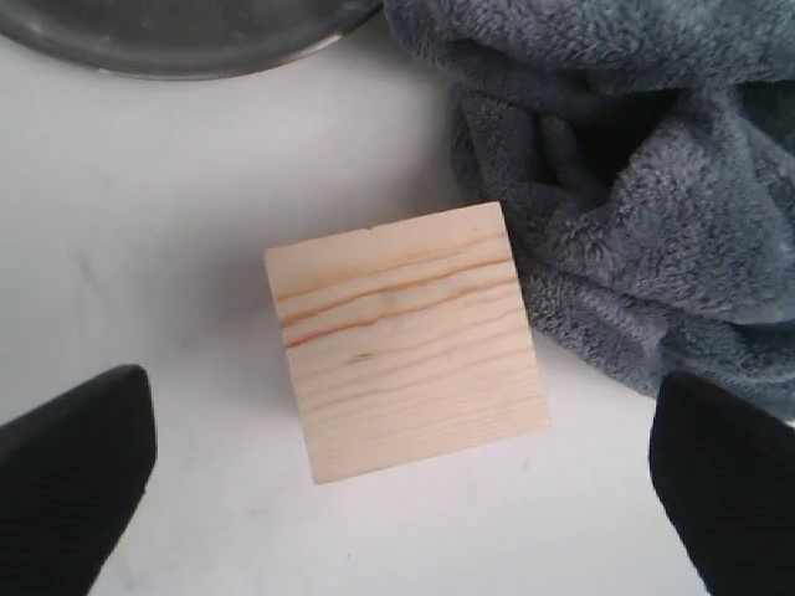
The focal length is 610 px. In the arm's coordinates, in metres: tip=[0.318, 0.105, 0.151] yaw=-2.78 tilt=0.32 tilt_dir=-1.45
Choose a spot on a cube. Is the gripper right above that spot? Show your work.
Cube: pixel (405, 339)
Where the gripper would land: (378, 370)
Error right in the picture ≈ 0.009 m
Error up in the picture ≈ 0.009 m
Picture right, in the arm's axes = (cos(yaw), sin(yaw)) = (cos(-2.78), sin(-2.78)) = (-0.935, -0.354)
Picture up, in the arm's axes = (-sin(yaw), cos(yaw)) = (0.354, -0.935)
Move = error right × picture right + error up × picture up = 0.009 × (-0.935, -0.354) + 0.009 × (0.354, -0.935) = (-0.005, -0.012) m
New position = tip + move = (0.318, 0.105) + (-0.005, -0.012) = (0.313, 0.093) m
Length of the move = √((-0.005)² + (-0.012)²) = 0.013 m
Lined up (within 0.02 m)? 0.013 < 0.02, so yes
